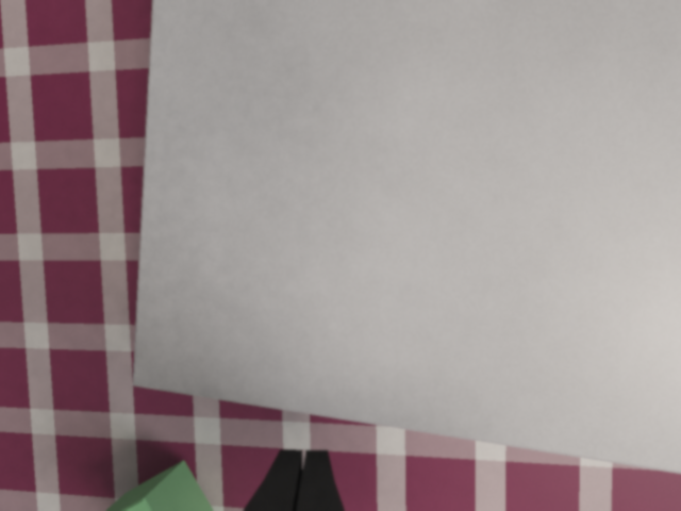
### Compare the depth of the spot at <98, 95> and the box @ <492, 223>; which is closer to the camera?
The box @ <492, 223> is closest.

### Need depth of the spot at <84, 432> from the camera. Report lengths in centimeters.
It's about 18.2 cm away.

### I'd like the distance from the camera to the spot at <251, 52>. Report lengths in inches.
It's about 5.3 in away.

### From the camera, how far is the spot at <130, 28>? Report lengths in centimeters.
Estimated at 16.6 cm.

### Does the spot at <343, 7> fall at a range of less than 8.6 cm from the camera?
no

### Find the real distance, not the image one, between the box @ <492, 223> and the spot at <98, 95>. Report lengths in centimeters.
Approximately 11.9 cm.

